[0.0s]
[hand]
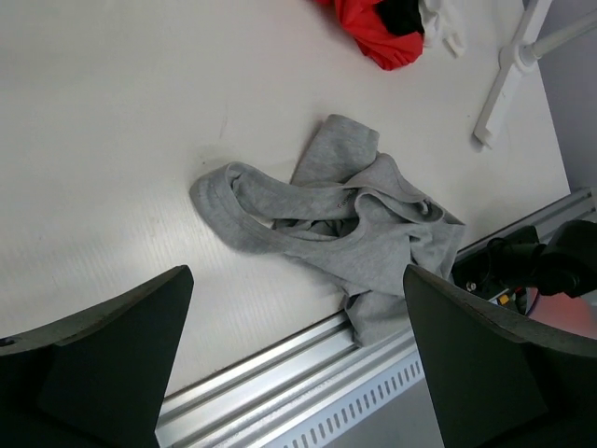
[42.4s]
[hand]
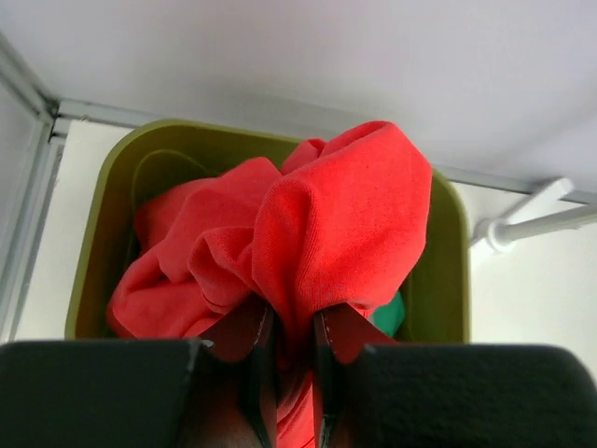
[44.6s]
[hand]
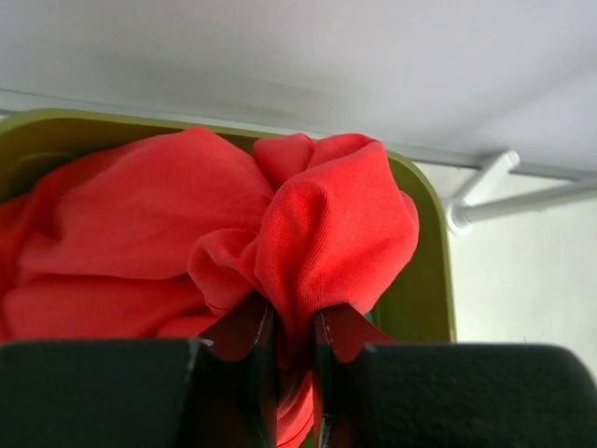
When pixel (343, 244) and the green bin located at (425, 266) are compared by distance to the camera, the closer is pixel (343, 244).
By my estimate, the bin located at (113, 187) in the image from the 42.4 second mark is 35.6 centimeters from the camera.
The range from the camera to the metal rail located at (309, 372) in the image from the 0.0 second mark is 40.3 centimeters.
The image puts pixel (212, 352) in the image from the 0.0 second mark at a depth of 36.0 centimeters.
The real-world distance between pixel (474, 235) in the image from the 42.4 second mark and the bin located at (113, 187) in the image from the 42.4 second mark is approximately 52.8 centimeters.
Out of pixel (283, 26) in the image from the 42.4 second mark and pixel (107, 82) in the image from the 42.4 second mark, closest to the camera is pixel (283, 26) in the image from the 42.4 second mark.
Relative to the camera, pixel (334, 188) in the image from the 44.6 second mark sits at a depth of 10.6 centimeters.
